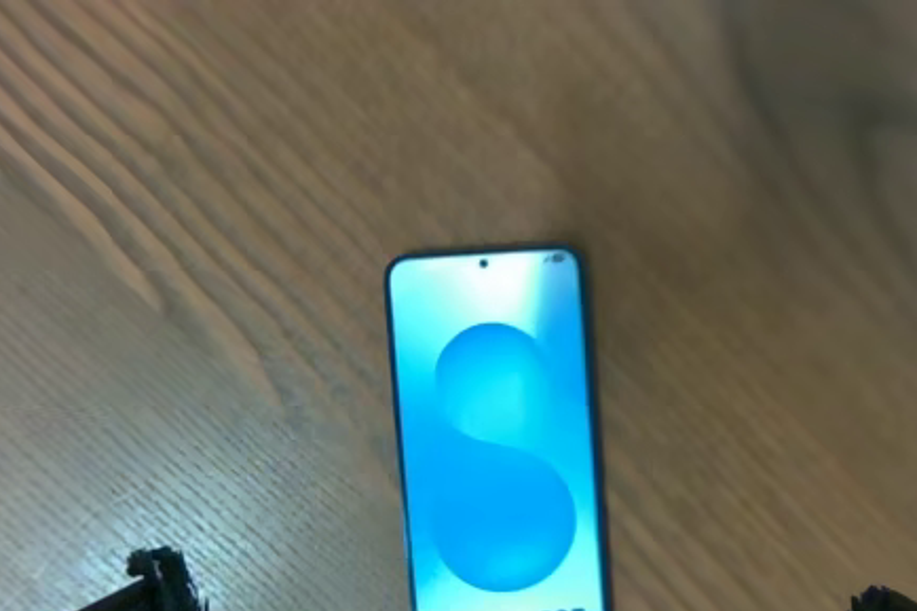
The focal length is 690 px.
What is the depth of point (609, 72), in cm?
27.3
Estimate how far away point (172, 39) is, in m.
0.252
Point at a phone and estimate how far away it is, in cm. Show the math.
Location: (487, 305)
Endpoints: (399, 462), (599, 446)
Size in pixels = sqrt((599 - 399)^2 + (462 - 446)^2) = 201 px
Actual size: about 7.7 cm
Distance from the camera = focal length * actual size / size in pixels = 690 * 7.7 / 201 = 26.4 cm
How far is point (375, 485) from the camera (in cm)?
26.5
